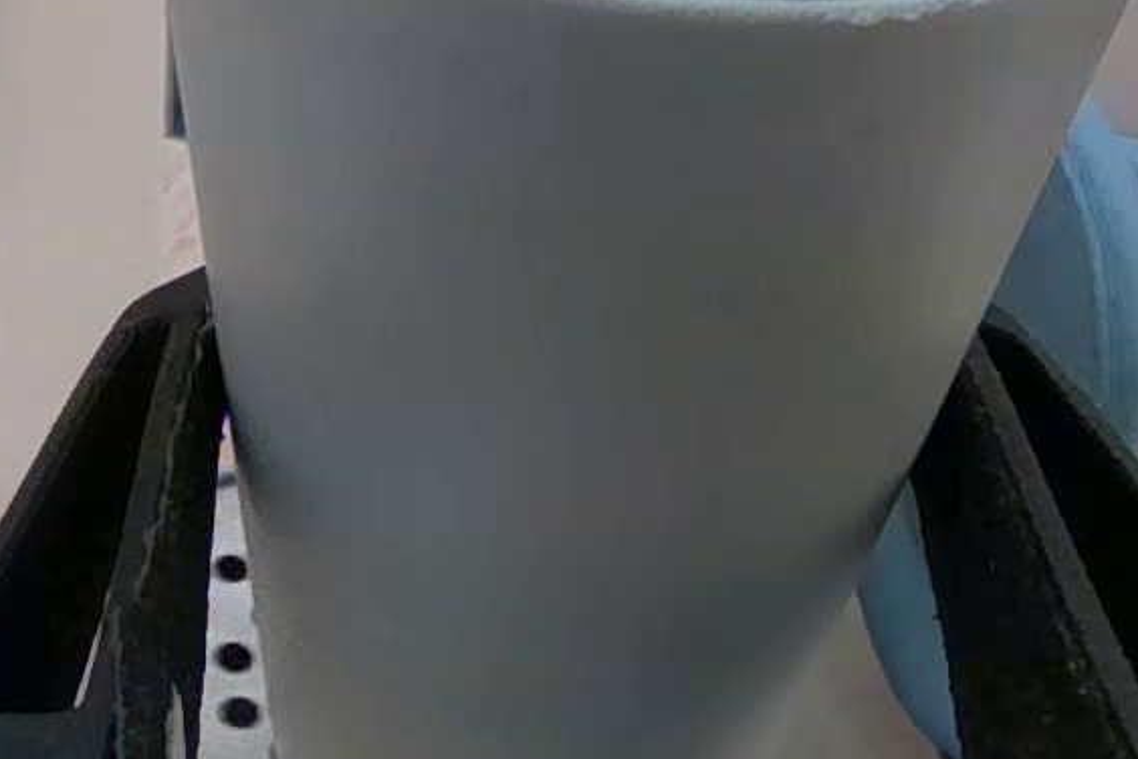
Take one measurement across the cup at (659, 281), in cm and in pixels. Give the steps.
Physical size ≈ 6.6 cm
Endpoints: (178, 58), (936, 409)
Size in the image = √((936 − 178)² + (409 − 58)²) = 835 px
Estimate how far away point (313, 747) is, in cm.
14.2
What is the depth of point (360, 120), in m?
0.084
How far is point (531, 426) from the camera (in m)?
0.097
